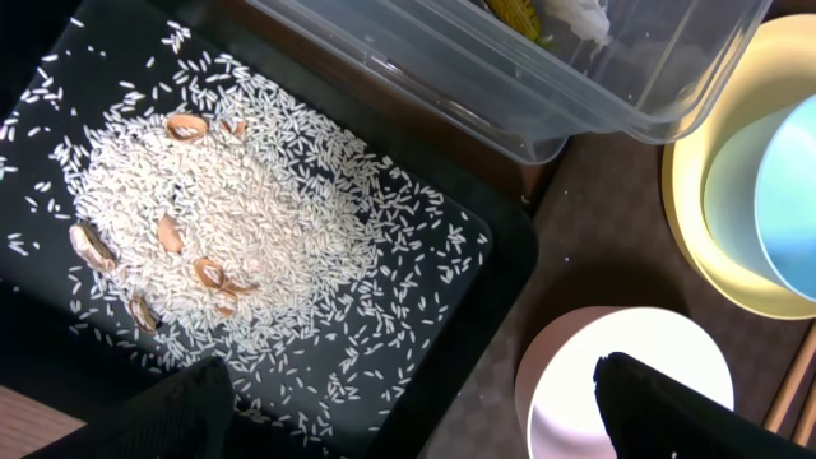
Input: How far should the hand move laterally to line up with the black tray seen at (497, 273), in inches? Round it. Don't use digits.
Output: Right: two inches
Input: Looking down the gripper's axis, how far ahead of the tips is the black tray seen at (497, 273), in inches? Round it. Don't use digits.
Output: Five inches
